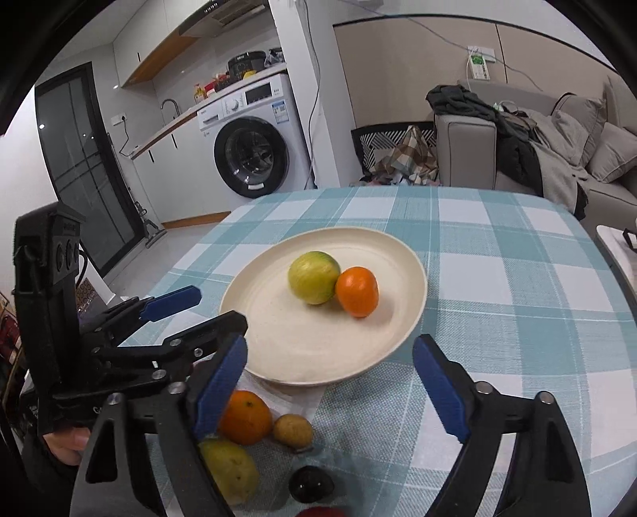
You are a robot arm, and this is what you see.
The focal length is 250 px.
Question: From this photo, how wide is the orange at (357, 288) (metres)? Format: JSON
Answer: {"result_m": 0.033}

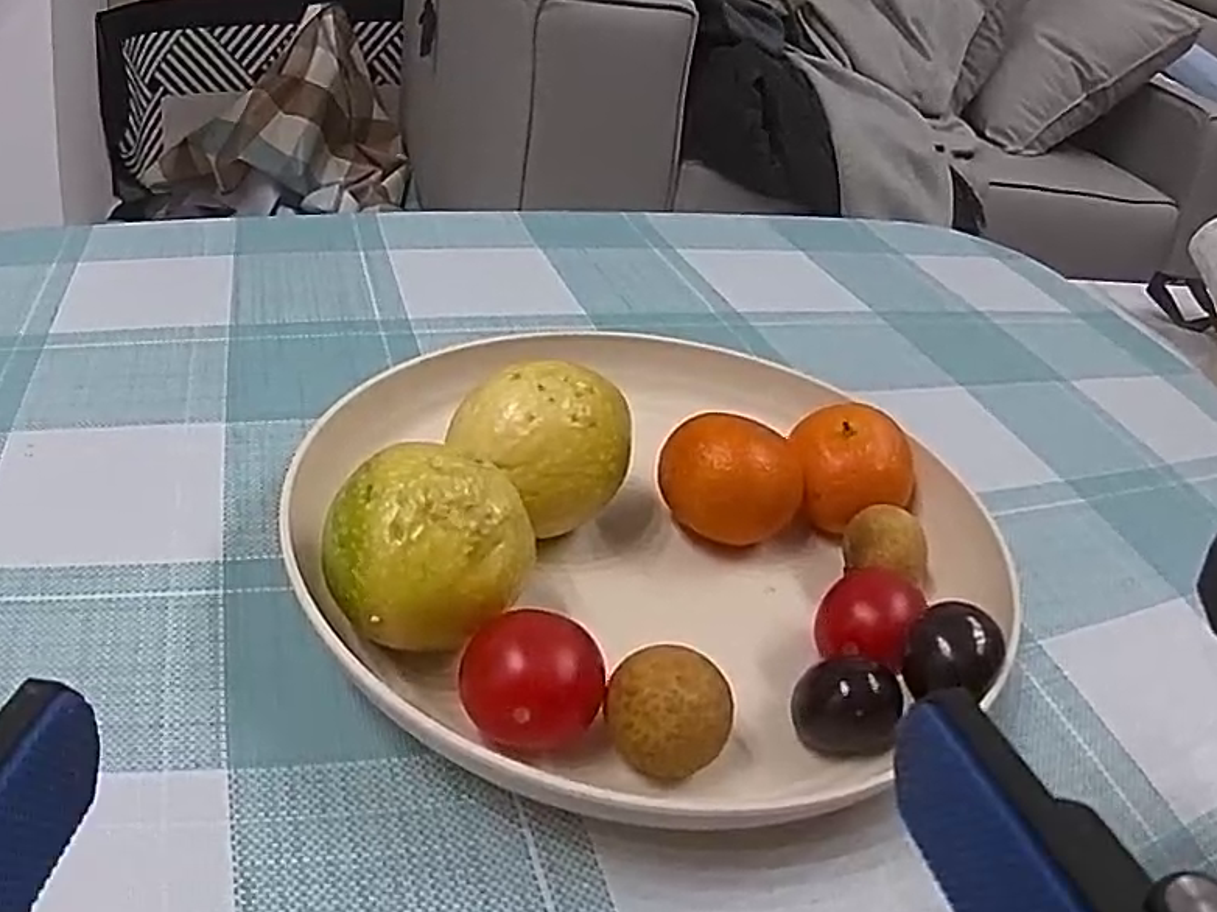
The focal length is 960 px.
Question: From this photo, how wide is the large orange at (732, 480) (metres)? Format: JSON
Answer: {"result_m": 0.042}

